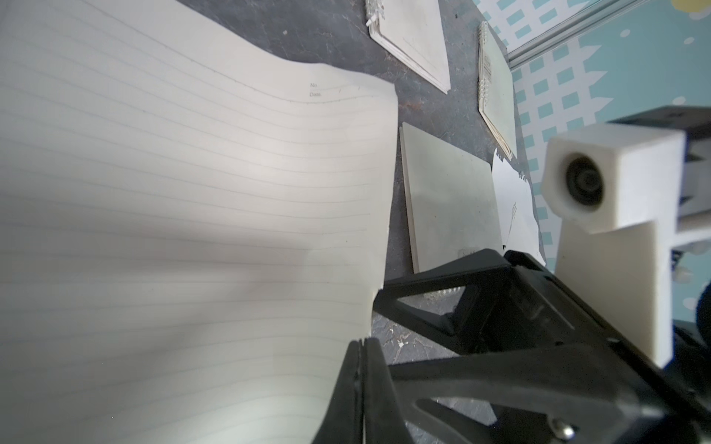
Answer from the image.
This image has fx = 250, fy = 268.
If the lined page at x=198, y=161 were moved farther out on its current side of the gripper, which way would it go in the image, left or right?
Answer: left
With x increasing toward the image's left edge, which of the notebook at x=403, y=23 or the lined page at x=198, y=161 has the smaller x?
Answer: the notebook
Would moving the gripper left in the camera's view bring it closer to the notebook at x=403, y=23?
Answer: no
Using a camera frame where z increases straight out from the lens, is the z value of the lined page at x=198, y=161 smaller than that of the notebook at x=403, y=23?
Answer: yes
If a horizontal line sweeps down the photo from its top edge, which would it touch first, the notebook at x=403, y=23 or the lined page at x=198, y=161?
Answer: the notebook
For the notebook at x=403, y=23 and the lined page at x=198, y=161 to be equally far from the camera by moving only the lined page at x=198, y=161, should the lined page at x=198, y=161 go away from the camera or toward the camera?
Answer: away from the camera
